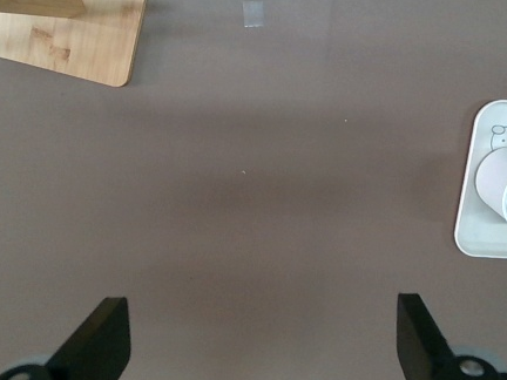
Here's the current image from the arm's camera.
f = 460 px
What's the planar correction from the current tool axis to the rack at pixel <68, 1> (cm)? 22.8 centimeters left / 17.4 centimeters up
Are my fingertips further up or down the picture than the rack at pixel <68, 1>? down
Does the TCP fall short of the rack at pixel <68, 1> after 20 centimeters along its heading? yep
